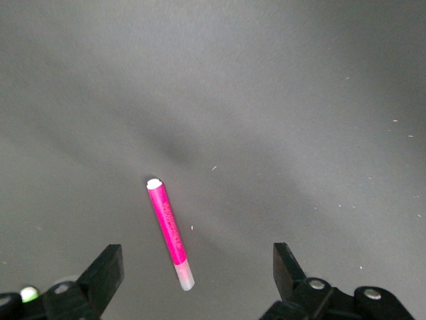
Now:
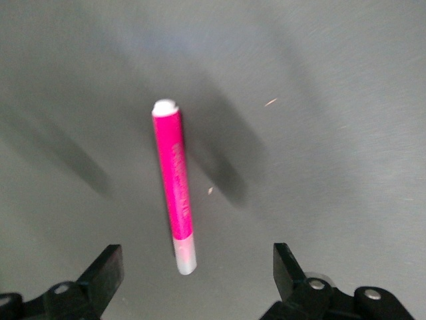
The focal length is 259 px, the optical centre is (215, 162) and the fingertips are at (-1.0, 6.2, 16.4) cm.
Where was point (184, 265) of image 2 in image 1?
[185, 283]
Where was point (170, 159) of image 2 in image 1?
[162, 212]
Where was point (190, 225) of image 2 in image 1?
[183, 253]
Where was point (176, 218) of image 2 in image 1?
[173, 250]
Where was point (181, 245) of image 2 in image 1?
[180, 268]
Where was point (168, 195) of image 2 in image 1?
[165, 235]
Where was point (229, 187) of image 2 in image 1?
[209, 223]
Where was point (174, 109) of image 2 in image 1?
[159, 183]
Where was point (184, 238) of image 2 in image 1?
[181, 263]
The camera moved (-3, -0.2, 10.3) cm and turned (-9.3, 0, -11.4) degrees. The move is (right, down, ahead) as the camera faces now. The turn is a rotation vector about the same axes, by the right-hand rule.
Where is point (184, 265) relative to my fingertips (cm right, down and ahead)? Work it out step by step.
Same point in image 1: (185, 283)
Lens distortion: small
With the camera's turn undone = (185, 283) rotated by (9.3, 0, 11.4) degrees = (169, 228)
Parallax in y = 228 - 265 = -37 px
Pixels from centre = 228 - 162 = 66 px
Depth = (focal length * move down - pixels from centre * move ahead) / parallax = (259 * (-0.2) - 66 * 10.3) / (-37) = (-51.8 - 679.8) / (-37) = -731.6 / (-37) = 19.8 cm
Right of the camera = (x - centre x) * depth / focal length = (184 - 215) * 19.8 / 259 = -2.4 cm
Down from the camera = (y - centre y) * depth / focal length = (265 - 162) * 19.8 / 259 = 7.9 cm
Offset = (right, down, depth) - fingertips = (-2.4, 7.9, 19.8) - (-1.0, 6.2, 16.4) = (-1.4, 1.7, 3.4) cm
Between the fingers? no
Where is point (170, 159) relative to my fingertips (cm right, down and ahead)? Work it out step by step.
Same point in image 1: (162, 212)
Lens distortion: small
With the camera's turn undone = (162, 212) rotated by (9.3, 0, 11.4) degrees = (158, 158)
Parallax in x = 158 - 170 = -12 px
Pixels from centre = 158 - 215 = -57 px
Depth = (focal length * move right - pixels from centre * move ahead) / parallax = (259 * (-3) - (-57) * 10.3) / (-12) = (-777 - (-587.1)) / (-12) = -189.9 / (-12) = 15.8 cm
Right of the camera = (x - centre x) * depth / focal length = (170 - 215) * 15.8 / 259 = -2.7 cm
Down from the camera = (y - centre y) * depth / focal length = (159 - 162) * 15.8 / 259 = -0.2 cm
Offset = (right, down, depth) - fingertips = (-2.7, -0.2, 15.8) - (-1.0, 6.2, 16.4) = (-1.7, -6.4, -0.6) cm
Between the fingers? no
